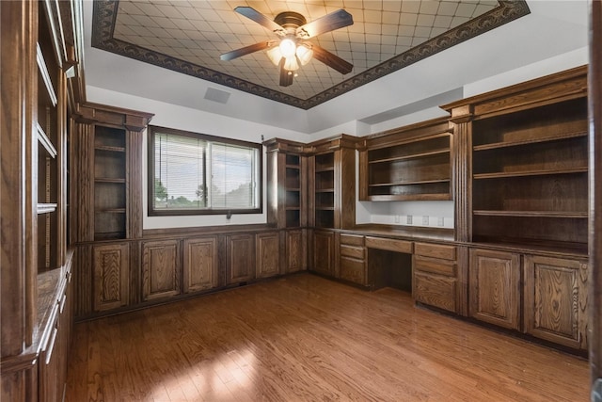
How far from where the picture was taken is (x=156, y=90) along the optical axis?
361cm

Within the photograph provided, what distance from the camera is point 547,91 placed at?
2484 mm

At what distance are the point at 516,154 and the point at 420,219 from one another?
4.79ft

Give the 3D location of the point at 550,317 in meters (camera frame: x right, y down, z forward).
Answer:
(2.16, 1.01, 2.39)

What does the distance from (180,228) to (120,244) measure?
2.76 ft

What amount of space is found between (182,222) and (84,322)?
155cm

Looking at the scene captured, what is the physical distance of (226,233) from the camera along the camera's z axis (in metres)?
4.01

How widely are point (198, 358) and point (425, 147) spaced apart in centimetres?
385

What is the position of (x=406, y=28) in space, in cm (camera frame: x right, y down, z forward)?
(106, -172, 276)

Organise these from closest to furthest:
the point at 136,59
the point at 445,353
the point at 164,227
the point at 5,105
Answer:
the point at 5,105 → the point at 445,353 → the point at 136,59 → the point at 164,227

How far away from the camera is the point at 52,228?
1963mm

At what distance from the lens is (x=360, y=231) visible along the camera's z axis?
13.6 feet

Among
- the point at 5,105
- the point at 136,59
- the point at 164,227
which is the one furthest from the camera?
the point at 164,227

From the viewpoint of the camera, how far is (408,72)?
342 cm

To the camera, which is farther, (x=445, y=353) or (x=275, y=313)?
(x=275, y=313)

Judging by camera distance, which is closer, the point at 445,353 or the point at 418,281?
the point at 445,353

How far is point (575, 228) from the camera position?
2691 millimetres

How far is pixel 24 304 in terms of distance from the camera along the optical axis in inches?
33.1

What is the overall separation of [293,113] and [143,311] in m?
3.71

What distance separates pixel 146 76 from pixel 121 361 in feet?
10.2

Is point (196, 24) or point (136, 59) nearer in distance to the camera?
point (196, 24)

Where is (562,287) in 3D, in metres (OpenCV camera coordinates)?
(2.22, 0.73, 2.34)

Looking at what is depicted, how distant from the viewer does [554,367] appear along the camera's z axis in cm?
215
